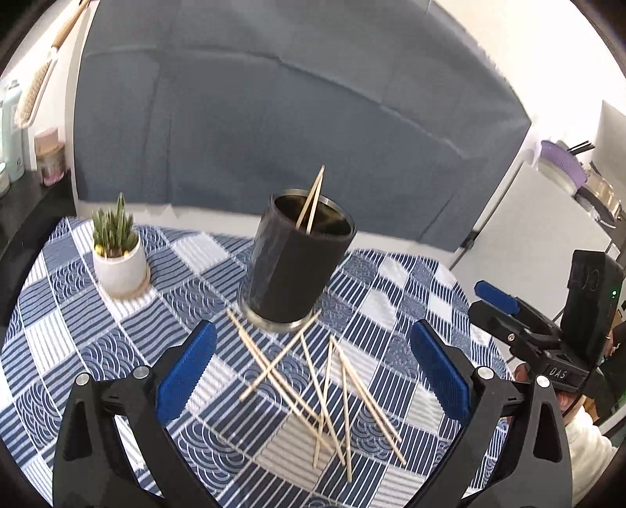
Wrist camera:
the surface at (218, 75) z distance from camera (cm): 28.4
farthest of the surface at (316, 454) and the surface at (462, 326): surface at (462, 326)
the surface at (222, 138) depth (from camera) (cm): 36.5
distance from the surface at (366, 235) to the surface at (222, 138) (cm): 42.8
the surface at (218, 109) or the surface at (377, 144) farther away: surface at (377, 144)
